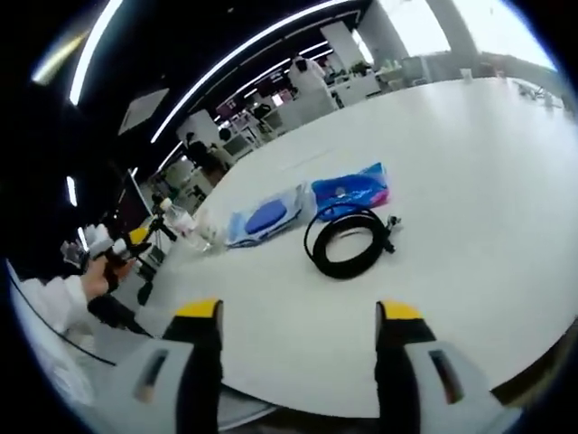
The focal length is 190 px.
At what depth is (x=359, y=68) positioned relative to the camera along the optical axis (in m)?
2.375

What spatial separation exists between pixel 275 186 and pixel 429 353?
525 mm

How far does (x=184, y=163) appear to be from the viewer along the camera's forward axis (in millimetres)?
4814

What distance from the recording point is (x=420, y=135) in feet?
1.153

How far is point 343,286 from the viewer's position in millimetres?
212

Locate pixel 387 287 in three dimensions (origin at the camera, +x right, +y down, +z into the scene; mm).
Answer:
(98, 74, 180)

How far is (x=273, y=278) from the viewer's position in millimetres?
281

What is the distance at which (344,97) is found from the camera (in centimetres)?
249.8

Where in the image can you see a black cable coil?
(349, 242)

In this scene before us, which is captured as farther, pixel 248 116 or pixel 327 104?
pixel 248 116

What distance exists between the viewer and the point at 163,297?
1.400ft

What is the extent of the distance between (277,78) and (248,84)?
8.191 feet

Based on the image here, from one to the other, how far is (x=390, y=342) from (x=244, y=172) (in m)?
0.934

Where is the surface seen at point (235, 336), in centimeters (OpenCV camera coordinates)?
(-9.0, 17.0, 22.7)

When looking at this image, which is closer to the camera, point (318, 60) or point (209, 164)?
point (209, 164)

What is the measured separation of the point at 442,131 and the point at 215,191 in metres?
1.015

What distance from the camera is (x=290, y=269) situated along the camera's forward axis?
0.277 metres

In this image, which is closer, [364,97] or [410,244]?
[410,244]
